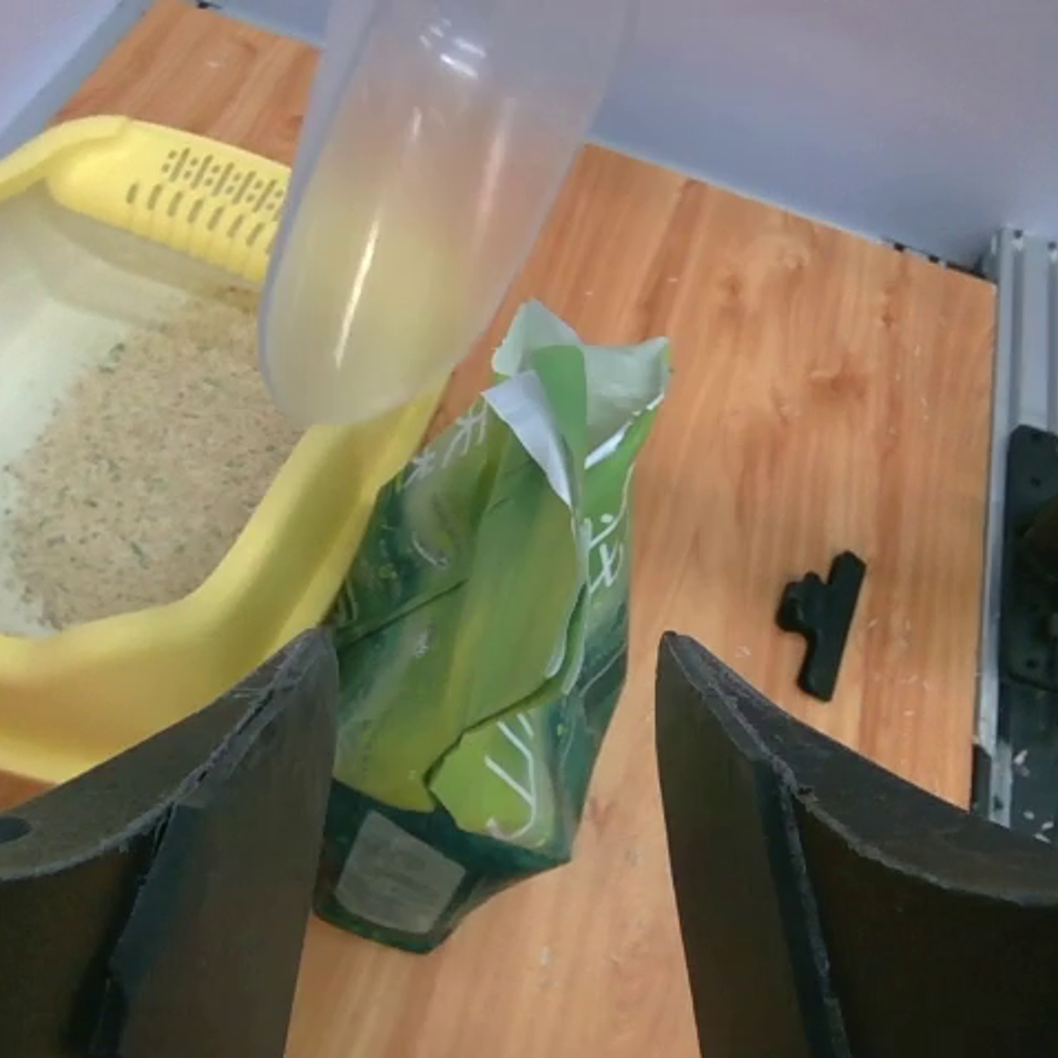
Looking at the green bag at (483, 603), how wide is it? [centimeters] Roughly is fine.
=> about 14 cm
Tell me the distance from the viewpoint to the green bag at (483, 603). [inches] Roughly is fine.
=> about 10 in
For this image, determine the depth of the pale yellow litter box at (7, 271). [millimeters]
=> about 559 mm
